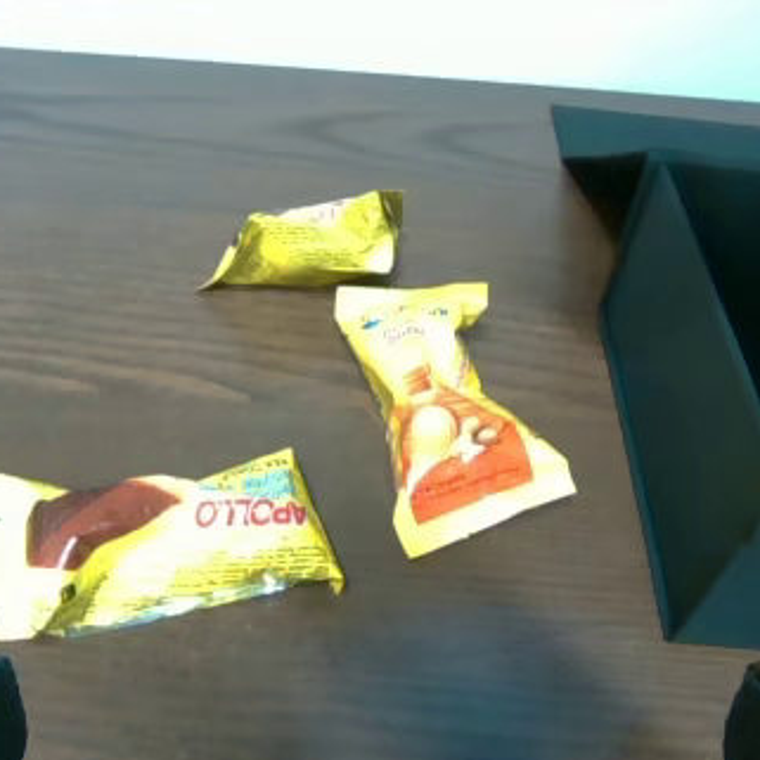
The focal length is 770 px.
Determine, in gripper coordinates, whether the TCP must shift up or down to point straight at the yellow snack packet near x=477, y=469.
Down.
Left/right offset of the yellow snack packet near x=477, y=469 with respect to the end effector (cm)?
Right 3.9 cm.
